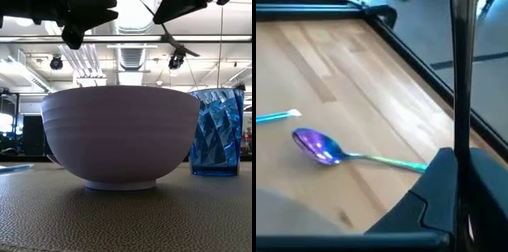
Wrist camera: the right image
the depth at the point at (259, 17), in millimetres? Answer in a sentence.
The estimated depth of the point at (259, 17) from the camera is 566 millimetres.
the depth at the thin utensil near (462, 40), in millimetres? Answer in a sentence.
The estimated depth of the thin utensil near (462, 40) from the camera is 91 millimetres.
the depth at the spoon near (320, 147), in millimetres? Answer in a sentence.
The estimated depth of the spoon near (320, 147) from the camera is 396 millimetres.
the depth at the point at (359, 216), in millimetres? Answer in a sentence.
The estimated depth of the point at (359, 216) from the camera is 372 millimetres.
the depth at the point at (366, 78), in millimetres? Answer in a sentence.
The estimated depth of the point at (366, 78) from the camera is 552 millimetres.
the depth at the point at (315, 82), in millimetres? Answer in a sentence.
The estimated depth of the point at (315, 82) from the camera is 506 millimetres.
